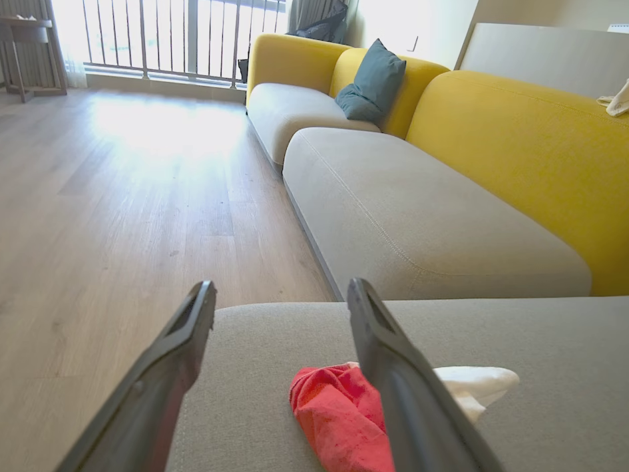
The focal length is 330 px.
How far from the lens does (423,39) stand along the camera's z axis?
2.084 meters

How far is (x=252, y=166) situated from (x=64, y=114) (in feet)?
4.852

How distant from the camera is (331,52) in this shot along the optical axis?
2.389m

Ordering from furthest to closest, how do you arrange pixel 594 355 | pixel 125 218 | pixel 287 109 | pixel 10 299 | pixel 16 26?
pixel 16 26, pixel 287 109, pixel 125 218, pixel 10 299, pixel 594 355

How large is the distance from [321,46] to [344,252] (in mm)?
2030

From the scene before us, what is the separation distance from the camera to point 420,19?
211.8 centimetres

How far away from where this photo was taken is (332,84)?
7.930 ft

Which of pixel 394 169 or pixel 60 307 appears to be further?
pixel 394 169

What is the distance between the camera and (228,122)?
2539 mm

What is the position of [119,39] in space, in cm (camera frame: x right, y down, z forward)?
(-181.9, -184.7, 286.3)

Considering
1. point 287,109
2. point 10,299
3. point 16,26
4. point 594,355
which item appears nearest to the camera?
point 594,355

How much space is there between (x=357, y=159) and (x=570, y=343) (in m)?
0.773

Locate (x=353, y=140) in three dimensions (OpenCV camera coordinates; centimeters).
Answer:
(14.8, -36.8, 130.2)

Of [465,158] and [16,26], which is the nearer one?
[465,158]

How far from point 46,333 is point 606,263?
4.449 feet

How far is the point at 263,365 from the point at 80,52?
3.562 metres

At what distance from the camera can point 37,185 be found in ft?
4.240

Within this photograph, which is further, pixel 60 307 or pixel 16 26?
pixel 16 26

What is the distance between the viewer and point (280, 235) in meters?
1.310

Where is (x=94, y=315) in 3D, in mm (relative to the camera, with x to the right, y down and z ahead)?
(-585, 212, 816)

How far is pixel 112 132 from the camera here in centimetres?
194.9

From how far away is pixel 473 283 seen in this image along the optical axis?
27.34 inches

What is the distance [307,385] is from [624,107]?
115.4cm
